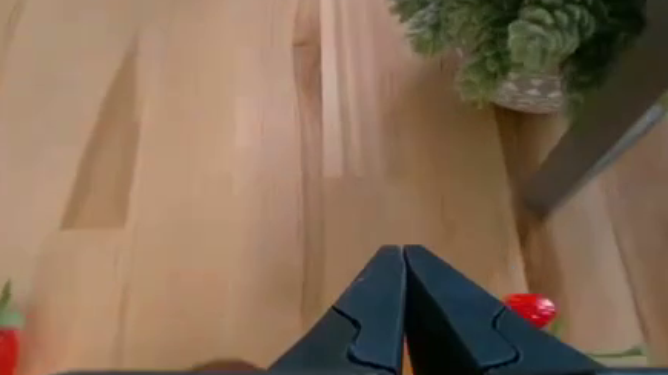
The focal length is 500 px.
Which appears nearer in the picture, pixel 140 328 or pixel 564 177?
pixel 564 177

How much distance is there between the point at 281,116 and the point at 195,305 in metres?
0.100

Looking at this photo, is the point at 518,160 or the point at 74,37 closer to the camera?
the point at 518,160

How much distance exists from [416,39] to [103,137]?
0.541 feet

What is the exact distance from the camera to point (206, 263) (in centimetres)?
22.6

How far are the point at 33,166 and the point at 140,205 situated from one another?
0.202 ft

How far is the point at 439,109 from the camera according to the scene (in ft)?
0.817

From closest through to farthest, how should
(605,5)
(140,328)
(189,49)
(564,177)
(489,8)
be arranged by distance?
1. (605,5)
2. (489,8)
3. (564,177)
4. (140,328)
5. (189,49)

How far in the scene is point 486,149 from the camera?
0.782 feet

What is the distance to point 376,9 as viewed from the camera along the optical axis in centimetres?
27.8

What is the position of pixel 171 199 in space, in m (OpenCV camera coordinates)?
(-0.077, 0.005, 0.240)

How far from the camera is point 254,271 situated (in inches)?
8.78

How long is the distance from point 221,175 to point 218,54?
7.4cm

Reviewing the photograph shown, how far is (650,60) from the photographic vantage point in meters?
0.122

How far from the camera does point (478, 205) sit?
228 millimetres

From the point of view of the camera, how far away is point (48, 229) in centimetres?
23.9

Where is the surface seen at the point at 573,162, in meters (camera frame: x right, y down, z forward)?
(0.087, -0.009, 0.176)

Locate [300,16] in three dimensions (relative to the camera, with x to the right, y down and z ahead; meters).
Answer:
(-0.019, -0.097, 0.280)

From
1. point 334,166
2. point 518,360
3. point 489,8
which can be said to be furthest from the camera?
point 334,166

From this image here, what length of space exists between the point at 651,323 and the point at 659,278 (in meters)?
0.020

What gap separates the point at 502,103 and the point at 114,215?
0.191 m

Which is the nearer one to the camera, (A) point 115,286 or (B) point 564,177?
(B) point 564,177

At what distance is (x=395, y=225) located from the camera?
0.227 m
